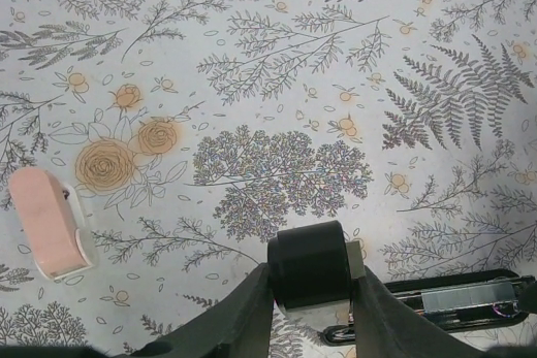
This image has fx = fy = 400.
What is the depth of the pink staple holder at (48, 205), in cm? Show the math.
Real span ≈ 6.6 cm
Opposite edges: (34, 167), (72, 273)
Span in the image = sqrt((72 - 34)^2 + (273 - 167)^2) = 113 px
Depth = focal length * real span / span in the image = 400 * 6.6 / 113 = 23.4 cm
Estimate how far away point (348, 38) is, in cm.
33.5
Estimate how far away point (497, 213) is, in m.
0.317
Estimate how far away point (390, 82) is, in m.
0.331
